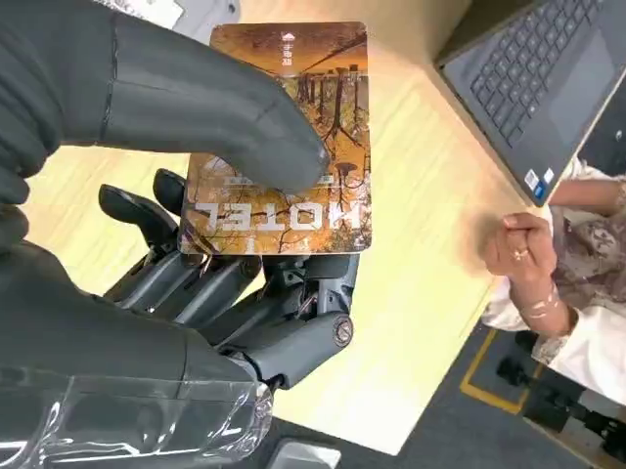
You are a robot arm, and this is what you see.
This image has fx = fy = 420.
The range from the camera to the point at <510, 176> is 50.4 centimetres.
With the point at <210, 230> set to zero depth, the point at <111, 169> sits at 15.0 centimetres.
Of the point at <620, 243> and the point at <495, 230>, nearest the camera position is the point at <495, 230>.
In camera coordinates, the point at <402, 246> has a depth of 44.4 centimetres.
